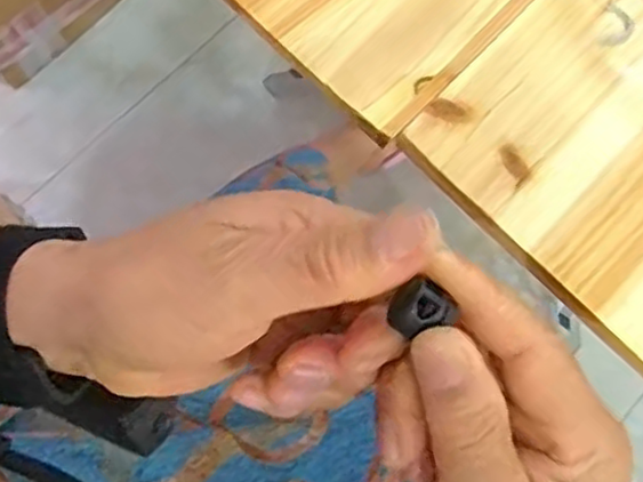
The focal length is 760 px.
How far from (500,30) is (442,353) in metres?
0.18

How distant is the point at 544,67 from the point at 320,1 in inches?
4.07

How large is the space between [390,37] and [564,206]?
10.4 cm

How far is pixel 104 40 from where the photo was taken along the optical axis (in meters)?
1.16

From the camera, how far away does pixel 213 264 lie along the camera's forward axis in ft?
0.70

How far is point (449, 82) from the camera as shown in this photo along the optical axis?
1.080 feet

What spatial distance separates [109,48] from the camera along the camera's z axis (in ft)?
3.81

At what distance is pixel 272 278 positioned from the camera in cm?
21.0

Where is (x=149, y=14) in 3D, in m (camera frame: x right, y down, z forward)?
(-0.268, -0.352, 1.149)

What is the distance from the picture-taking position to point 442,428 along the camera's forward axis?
0.712 feet

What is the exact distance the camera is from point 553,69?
332 millimetres

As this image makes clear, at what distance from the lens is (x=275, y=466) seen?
535mm

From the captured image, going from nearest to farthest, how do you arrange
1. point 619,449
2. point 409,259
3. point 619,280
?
point 409,259
point 619,449
point 619,280

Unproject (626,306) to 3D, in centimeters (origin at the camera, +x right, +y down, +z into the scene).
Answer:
(12.2, 2.5, 31.3)

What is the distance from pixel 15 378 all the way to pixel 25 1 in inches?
31.19

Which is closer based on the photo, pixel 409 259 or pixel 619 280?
pixel 409 259

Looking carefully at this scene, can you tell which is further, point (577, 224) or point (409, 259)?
point (577, 224)

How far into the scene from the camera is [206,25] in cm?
113.7

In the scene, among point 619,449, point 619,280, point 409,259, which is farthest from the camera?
point 619,280

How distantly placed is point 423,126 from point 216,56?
875mm

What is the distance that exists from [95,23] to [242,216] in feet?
3.40

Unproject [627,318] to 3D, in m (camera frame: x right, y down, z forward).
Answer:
(0.122, 0.030, 0.312)
